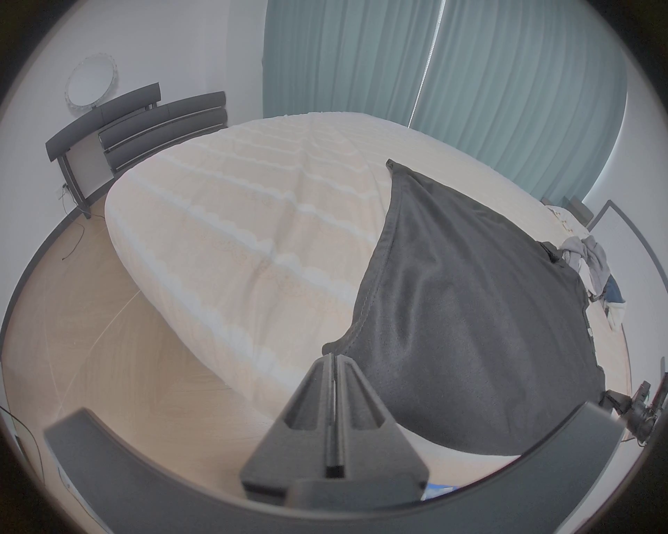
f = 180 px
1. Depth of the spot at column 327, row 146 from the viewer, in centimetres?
about 36.3 cm
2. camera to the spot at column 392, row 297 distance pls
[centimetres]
about 14.5 cm
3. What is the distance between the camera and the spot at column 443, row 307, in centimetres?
about 14.4 cm
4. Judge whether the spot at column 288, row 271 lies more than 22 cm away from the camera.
no
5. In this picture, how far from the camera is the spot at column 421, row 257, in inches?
about 7.1 in
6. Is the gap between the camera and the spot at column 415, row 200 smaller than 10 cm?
no
